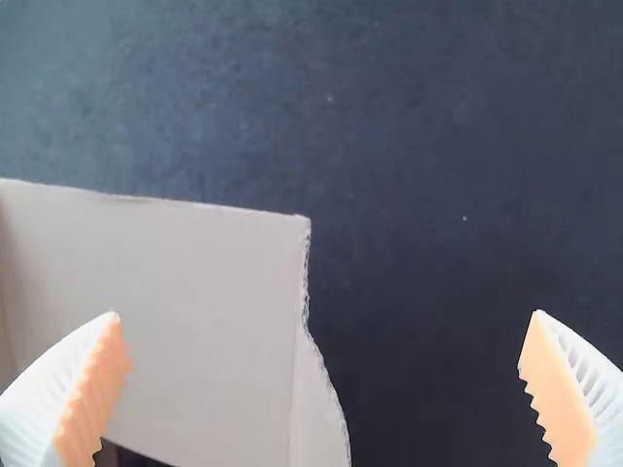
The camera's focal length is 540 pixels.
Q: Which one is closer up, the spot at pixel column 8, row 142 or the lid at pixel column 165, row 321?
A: The lid at pixel column 165, row 321.
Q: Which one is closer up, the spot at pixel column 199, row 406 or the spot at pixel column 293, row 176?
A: The spot at pixel column 199, row 406.
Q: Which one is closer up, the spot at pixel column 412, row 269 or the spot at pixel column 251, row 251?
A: The spot at pixel column 251, row 251.
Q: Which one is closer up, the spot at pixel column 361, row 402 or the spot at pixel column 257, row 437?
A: The spot at pixel column 257, row 437.
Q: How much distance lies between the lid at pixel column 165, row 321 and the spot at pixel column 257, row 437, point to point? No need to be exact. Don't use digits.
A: Six centimetres.
